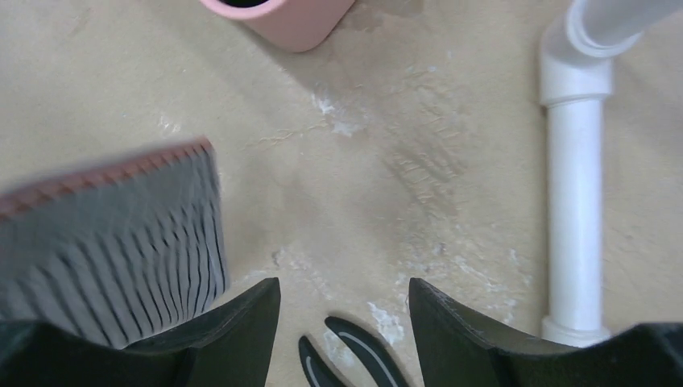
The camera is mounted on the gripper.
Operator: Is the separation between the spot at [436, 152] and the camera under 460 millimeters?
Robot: yes
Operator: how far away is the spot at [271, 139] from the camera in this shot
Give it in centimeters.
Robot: 23.9
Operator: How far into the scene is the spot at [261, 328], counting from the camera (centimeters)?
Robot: 11.1
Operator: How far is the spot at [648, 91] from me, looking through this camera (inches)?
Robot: 7.9
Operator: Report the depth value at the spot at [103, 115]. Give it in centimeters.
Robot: 25.8
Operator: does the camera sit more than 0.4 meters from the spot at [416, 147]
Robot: no
